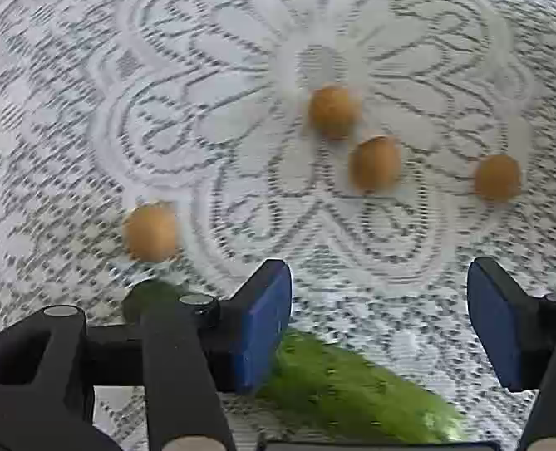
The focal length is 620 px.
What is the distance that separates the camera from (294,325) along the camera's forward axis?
0.290 meters

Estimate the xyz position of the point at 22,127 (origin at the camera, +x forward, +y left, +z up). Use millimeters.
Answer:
(322, 144, 49)

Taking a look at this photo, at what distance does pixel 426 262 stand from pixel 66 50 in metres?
0.235

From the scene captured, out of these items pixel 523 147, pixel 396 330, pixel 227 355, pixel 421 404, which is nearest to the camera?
pixel 227 355

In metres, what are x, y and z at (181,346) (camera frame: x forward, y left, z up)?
(0.094, 0.015, -0.019)

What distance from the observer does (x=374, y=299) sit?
297 millimetres

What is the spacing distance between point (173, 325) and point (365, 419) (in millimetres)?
163

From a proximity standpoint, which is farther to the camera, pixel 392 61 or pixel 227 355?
pixel 392 61

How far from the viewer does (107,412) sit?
27.0cm

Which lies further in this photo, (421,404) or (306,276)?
(306,276)

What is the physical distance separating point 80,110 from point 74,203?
5.5cm

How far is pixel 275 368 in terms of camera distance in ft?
0.808

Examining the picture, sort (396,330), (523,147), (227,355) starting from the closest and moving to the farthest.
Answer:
1. (227,355)
2. (396,330)
3. (523,147)

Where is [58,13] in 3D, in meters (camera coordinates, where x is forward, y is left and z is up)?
(0.351, 0.140, 0.124)

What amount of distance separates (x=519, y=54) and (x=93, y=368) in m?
0.339

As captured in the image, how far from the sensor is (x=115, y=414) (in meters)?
0.270

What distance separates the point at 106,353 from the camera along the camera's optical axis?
9.9 cm

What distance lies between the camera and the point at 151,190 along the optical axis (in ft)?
1.025

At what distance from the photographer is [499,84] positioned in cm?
34.6

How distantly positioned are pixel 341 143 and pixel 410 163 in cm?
3.8

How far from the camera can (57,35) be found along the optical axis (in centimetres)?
34.3

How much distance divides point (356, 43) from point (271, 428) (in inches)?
8.68

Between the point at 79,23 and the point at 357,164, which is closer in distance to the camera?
the point at 357,164
